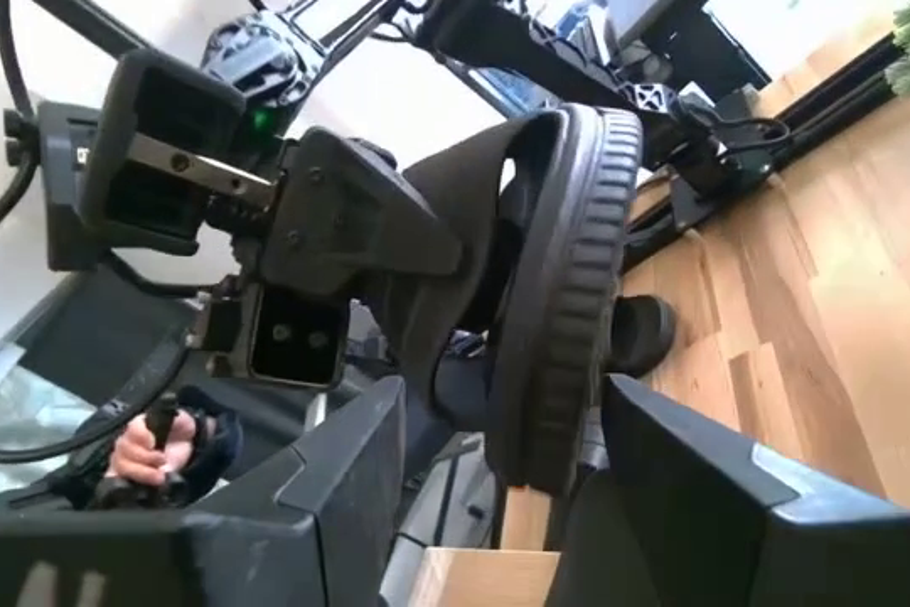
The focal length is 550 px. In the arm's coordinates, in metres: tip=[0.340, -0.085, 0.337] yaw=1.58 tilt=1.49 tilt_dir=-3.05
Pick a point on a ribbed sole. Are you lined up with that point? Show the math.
Ribbed sole: pixel (563, 289)
Going straight down, the gripper lands: below the picture
Offset right in the picture ~ 0.019 m
Offset up in the picture ~ 0.020 m
Picture right, in the arm's axes = (cos(yaw), sin(yaw)) = (cos(1.58), sin(1.58)) = (-0.009, 1.000)
Picture up, in the arm's axes = (-sin(yaw), cos(yaw)) = (-1.000, -0.009)
Move = offset right * picture right + offset up * picture up = 0.019 * (-0.009, 1.000) + 0.020 * (-1.000, -0.009) = (-0.020, 0.019) m
New position = tip + move = (0.340, -0.085) + (-0.020, 0.019) = (0.320, -0.066) m
Distance to move = sqrt((-0.020)**2 + 0.019**2) = 0.028 m
Lined up (within 0.02 m)? 0.028 >= 0.02, so no
